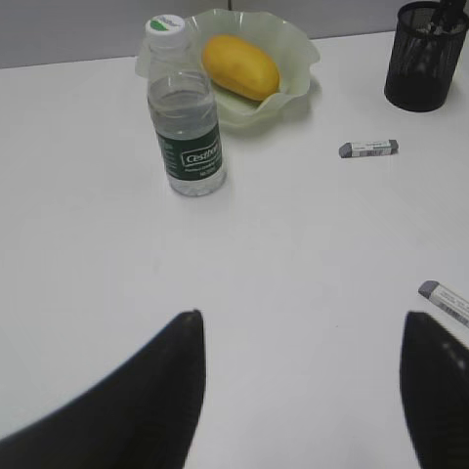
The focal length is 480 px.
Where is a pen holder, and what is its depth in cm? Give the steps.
Pixel: (426, 49)
Edge pixels: (393, 46), (455, 67)
Size in the image = √((455 - 393)² + (67 - 46)²) = 65 px
Actual size ≈ 7.5 cm
Distance from the camera = focal length × actual size / size in the image = 480 × 7.5 / 65 = 55.4 cm
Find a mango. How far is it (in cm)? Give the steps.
Pixel: (235, 63)
Edge pixels: (203, 48), (278, 86)
Size in the image = √((278 - 203)² + (86 - 48)²) = 84 px
Actual size ≈ 10.6 cm
Distance from the camera = focal length × actual size / size in the image = 480 × 10.6 / 84 = 60.6 cm
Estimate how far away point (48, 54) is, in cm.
62.6
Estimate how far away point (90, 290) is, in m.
0.416
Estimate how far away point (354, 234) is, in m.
0.465
